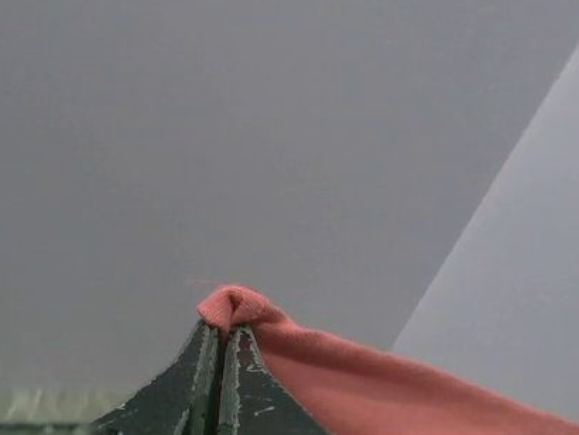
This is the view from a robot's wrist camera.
Prompt: Is point (377, 302) set back farther from the camera than point (470, 27)? Yes or no?
Response: yes

Prompt: If I'm looking through this camera, how far away is point (321, 54)? Report lengths in centimetres. Tell me briefly.
Response: Its depth is about 73.8cm.

Prompt: Let me know the depth of point (84, 293). Report lengths in centimetres. Tell me briefly.
Response: It's roughly 74.1cm from the lens.

Prompt: Can you tell how far point (510, 365) is from the camera? Report lengths in centimetres. Tell me briefly.
Response: 94.6cm from the camera.

